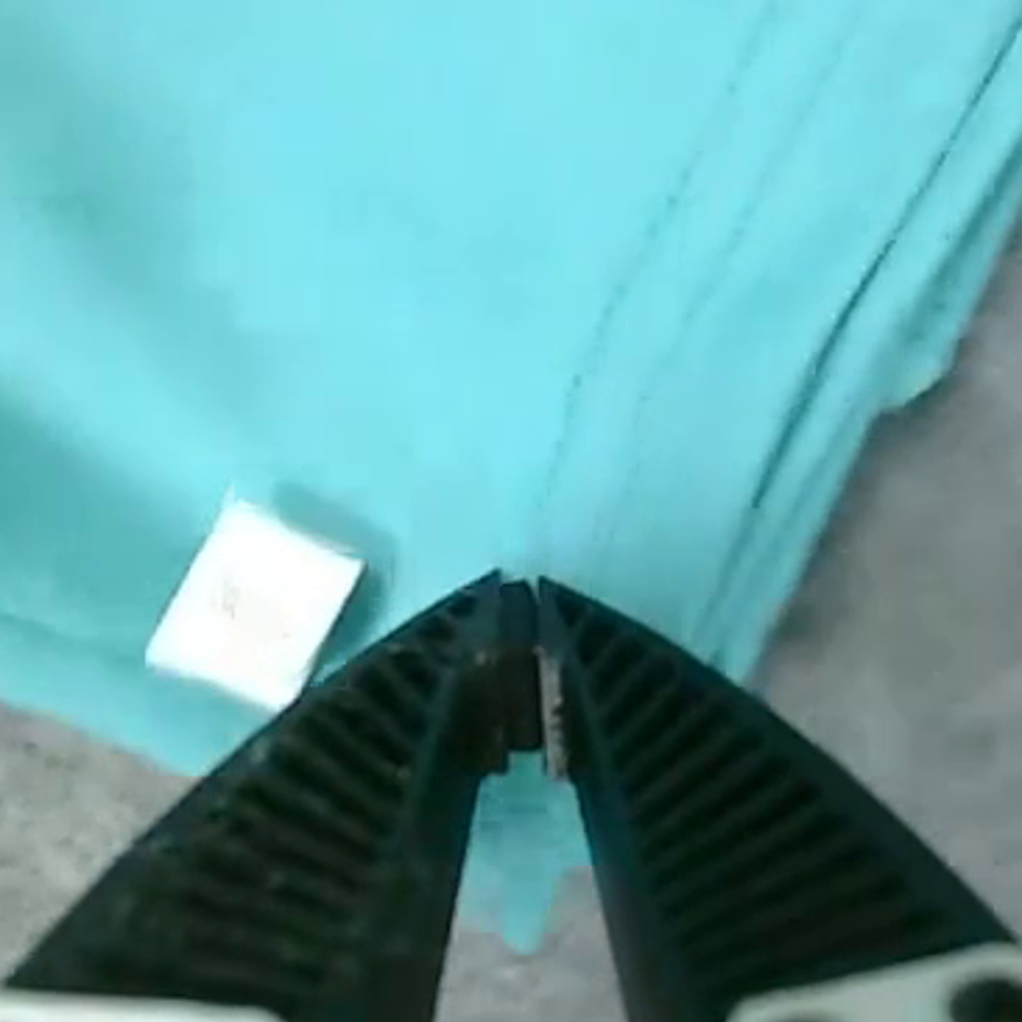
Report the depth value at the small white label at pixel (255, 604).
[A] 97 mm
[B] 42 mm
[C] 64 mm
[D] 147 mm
[D]
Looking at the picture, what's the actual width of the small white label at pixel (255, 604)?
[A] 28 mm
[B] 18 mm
[B]
